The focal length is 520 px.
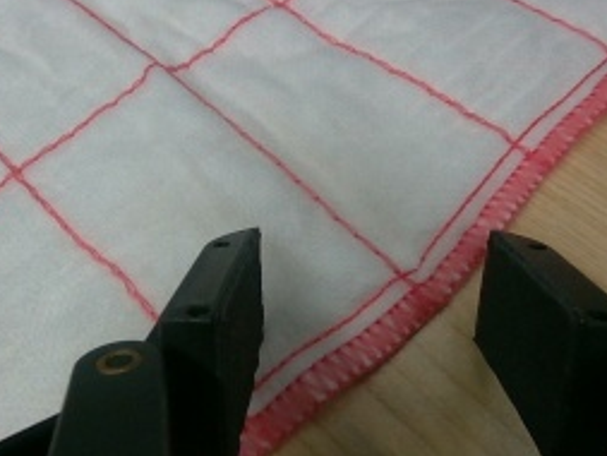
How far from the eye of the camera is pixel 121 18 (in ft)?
0.530

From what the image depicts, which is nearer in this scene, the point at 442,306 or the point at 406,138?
the point at 442,306

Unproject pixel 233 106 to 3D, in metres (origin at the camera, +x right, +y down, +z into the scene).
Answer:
(-0.019, -0.033, 0.143)

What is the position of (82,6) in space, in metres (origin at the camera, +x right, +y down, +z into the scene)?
(-0.068, -0.068, 0.165)

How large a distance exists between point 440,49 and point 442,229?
0.059m

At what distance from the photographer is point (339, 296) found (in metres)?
0.116

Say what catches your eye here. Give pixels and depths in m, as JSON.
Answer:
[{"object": "cloth", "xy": [176, 118], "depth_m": 0.142}]

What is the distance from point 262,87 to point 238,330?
0.282 ft

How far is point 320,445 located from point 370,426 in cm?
1.1

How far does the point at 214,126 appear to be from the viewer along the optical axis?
0.460ft

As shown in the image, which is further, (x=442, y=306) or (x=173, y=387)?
(x=442, y=306)

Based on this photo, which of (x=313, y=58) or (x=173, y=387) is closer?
(x=173, y=387)

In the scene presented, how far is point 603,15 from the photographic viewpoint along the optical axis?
0.509 feet

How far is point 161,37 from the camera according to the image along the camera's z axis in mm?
157

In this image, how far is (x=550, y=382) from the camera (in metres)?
0.070

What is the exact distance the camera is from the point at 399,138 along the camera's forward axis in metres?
0.136

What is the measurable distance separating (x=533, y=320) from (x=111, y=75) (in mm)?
129

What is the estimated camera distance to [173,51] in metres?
0.154
